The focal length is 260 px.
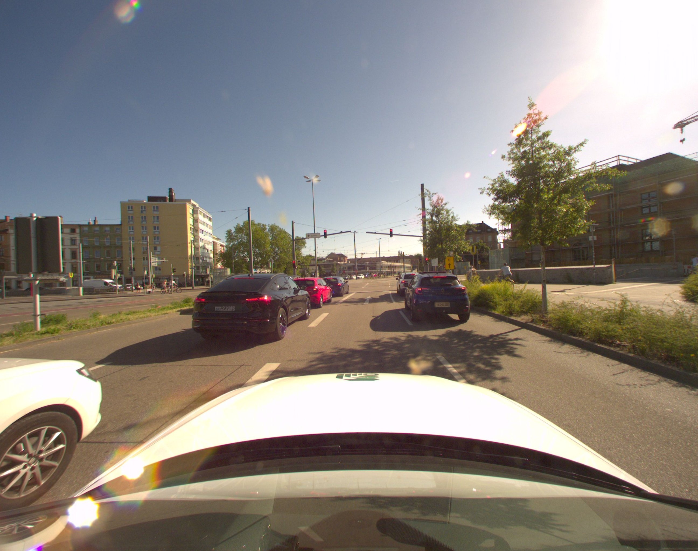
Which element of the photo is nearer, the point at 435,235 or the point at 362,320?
the point at 362,320

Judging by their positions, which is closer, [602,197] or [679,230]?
[679,230]

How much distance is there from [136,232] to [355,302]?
3143 inches

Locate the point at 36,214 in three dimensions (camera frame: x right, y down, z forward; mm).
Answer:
(-8994, -1652, 7397)

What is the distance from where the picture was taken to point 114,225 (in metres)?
67.5

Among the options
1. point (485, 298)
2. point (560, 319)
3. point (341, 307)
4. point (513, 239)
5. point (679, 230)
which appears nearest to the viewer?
point (560, 319)

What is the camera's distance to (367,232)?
27.6 meters

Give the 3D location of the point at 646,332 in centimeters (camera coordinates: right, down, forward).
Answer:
(485, 96, 433)

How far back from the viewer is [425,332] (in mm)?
6818

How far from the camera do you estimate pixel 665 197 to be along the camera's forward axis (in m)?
28.2

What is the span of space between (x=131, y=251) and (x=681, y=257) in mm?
99826

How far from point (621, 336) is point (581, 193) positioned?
3773 millimetres

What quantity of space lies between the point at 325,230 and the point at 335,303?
14812 mm

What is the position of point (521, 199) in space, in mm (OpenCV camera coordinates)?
(5216, -2280, 8128)

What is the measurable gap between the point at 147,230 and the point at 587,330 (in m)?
88.2

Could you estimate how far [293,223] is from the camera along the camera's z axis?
2731 centimetres

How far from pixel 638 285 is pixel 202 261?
289 feet

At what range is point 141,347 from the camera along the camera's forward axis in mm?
5710

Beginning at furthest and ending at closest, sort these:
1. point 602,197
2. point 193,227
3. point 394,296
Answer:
1. point 193,227
2. point 602,197
3. point 394,296

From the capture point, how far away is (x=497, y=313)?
8777 mm

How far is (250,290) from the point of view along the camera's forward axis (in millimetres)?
5508

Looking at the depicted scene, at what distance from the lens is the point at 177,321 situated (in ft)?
29.4

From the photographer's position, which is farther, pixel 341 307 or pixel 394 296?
pixel 394 296
